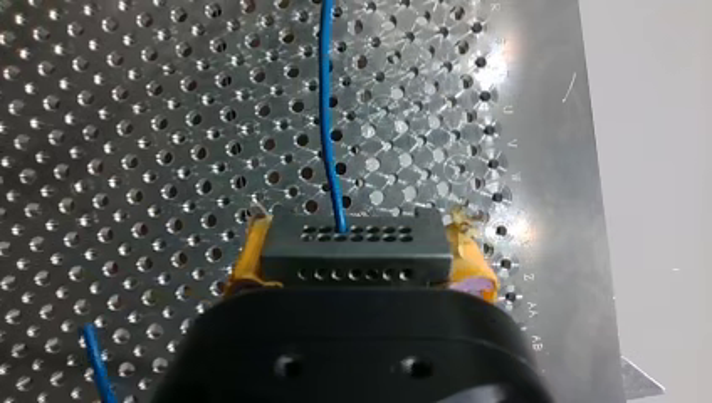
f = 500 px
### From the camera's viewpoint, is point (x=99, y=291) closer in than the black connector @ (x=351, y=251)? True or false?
False.

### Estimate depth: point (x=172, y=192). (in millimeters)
It's roughly 298 millimeters from the lens.

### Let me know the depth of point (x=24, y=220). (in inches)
About 11.6 inches.

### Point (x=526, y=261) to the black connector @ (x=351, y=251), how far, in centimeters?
approx 21.4 centimeters

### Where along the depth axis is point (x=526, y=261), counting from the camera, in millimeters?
It's roughly 300 millimeters from the lens.

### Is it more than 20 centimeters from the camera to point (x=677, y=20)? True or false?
True.

